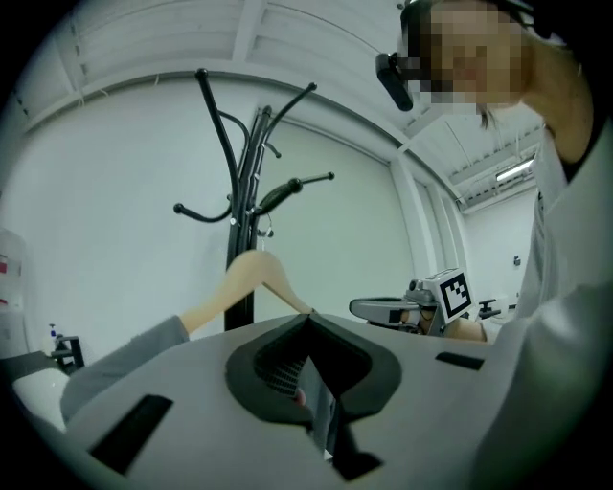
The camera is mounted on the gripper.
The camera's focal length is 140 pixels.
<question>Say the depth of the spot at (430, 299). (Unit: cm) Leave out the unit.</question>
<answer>17.1</answer>
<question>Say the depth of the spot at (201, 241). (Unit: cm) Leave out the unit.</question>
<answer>50.1</answer>
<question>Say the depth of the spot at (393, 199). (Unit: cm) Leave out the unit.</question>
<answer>135.9</answer>
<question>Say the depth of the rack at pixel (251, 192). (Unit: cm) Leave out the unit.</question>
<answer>24.9</answer>
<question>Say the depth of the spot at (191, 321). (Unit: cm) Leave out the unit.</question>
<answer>10.5</answer>
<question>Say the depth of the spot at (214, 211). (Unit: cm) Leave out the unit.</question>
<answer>54.3</answer>
